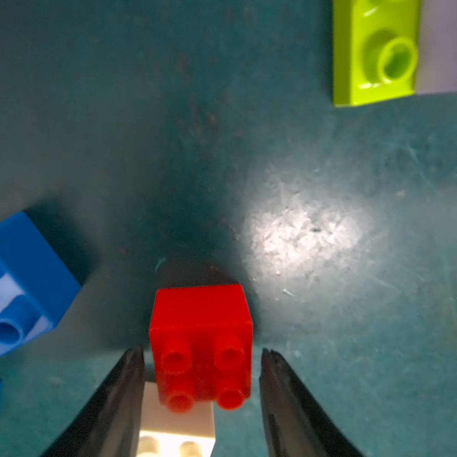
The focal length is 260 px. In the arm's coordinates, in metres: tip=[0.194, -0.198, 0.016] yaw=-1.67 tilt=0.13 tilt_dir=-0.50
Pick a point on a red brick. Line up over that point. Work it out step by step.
Red brick: pixel (201, 347)
Where the gripper would land: (204, 367)
Offset right in the picture ≈ -0.001 m
Offset up in the picture ≈ 0.021 m
Picture right, in the arm's axes = (cos(yaw), sin(yaw)) = (cos(-1.67), sin(-1.67)) = (-0.099, -0.995)
Picture up, in the arm's axes = (-sin(yaw), cos(yaw)) = (0.995, -0.099)
Move = offset right × picture right + offset up × picture up = -0.001 × (-0.099, -0.995) + 0.021 × (0.995, -0.099) = (0.021, -0.001) m
Target = tip + move = (0.194, -0.198) + (0.021, -0.001) = (0.215, -0.199) m
Length of the move = √(0.021² + (-0.001)²) = 0.021 m
Lined up before the move (within 0.02 m)? 0.021 ≥ 0.02, so no
